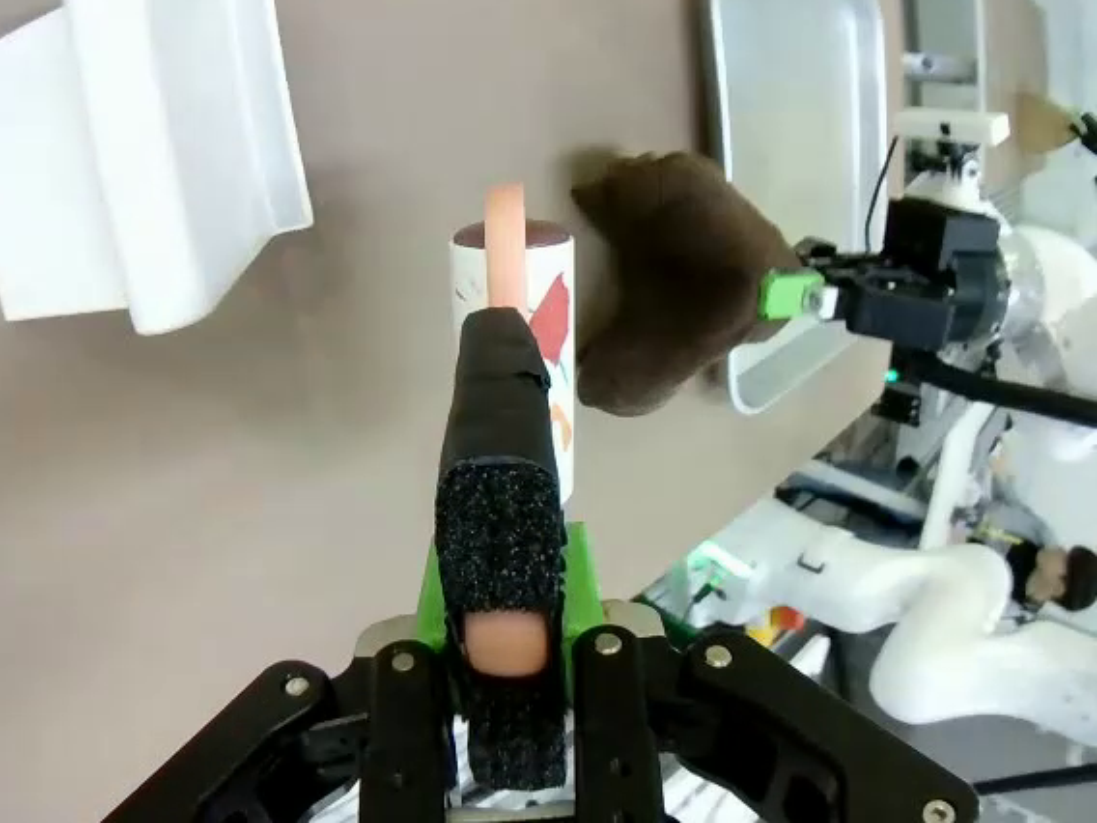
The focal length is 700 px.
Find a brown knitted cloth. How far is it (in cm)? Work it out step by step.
Pixel: (696, 248)
Opposite edges: (685, 153), (689, 375)
Size in the image = sqrt((689 - 685)^2 + (375 - 153)^2) = 222 px
Actual size: about 11.7 cm
Depth = focal length * actual size / size in the image = 700 * 11.7 / 222 = 36.9 cm
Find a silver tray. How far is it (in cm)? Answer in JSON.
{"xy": [798, 58], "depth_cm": 51.6}
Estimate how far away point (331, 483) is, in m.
0.349
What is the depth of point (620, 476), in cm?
50.0
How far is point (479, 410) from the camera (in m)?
0.122
